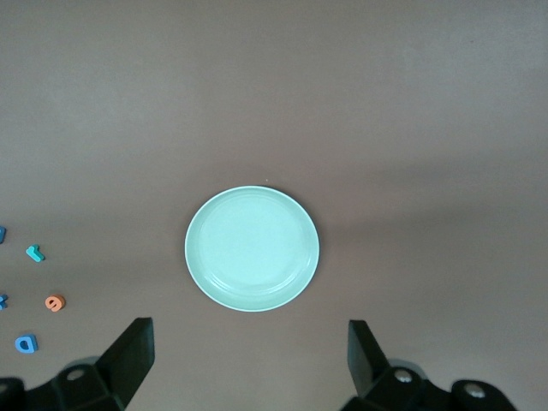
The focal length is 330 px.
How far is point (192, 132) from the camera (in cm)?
46.9
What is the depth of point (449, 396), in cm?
10.0
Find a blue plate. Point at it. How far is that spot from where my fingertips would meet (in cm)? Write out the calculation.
Where the fingertips would meet: pixel (254, 327), depth ≈ 16.4 cm
Blue plate: pixel (252, 243), depth ≈ 50.2 cm
Ahead = object depth - fingertip depth = 50.2 - 16.4 = 33.8 cm
Right of the fingertips ≈ -2.6 cm
Down from the fingertips ≈ -0.4 cm
Total distance = √(ahead² + right² + down²) = √(33.8² + (-2.6)² + (-0.4)²) = 33.9 cm
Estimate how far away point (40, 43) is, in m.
0.440
